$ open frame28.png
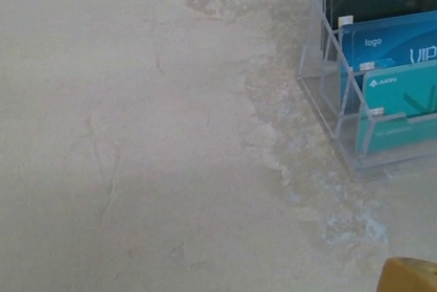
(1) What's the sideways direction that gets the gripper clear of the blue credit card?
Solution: left
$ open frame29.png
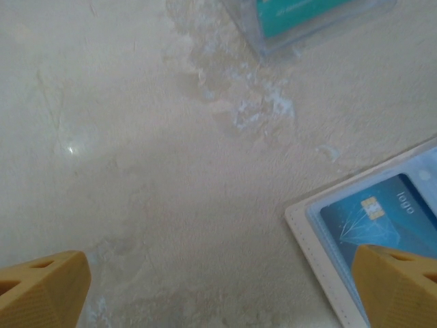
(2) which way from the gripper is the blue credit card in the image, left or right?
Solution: right
